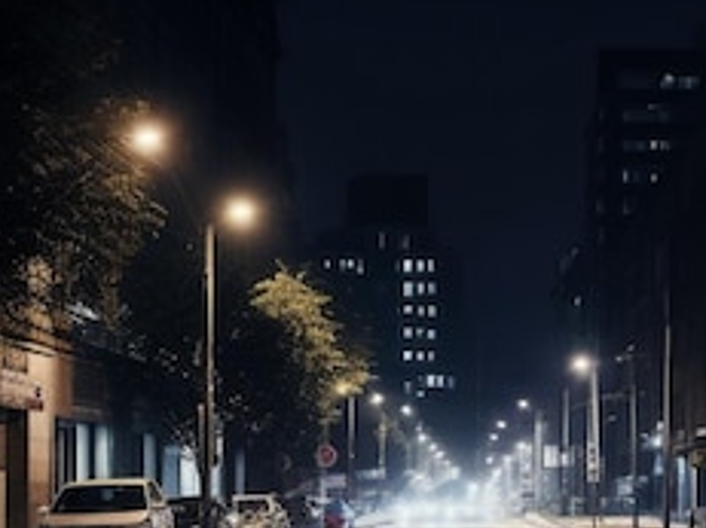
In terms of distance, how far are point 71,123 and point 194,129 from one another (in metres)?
52.8

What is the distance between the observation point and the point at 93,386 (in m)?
50.4

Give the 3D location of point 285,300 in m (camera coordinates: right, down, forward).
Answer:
(-2.13, 1.19, 57.41)

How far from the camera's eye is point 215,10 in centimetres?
7950

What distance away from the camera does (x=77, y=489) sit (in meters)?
38.2

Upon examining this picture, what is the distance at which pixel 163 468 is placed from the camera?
62.5 m

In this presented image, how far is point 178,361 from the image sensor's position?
54.6m

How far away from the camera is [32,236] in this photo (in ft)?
60.9

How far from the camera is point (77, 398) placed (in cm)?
4850

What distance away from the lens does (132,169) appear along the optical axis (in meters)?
19.4

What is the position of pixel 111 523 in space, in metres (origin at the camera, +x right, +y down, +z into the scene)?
(-4.88, 5.30, 36.48)

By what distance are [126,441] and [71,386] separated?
805 cm

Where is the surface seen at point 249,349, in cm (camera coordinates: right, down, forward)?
(-324, 271, 5625)

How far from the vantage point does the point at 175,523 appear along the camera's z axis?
142 feet
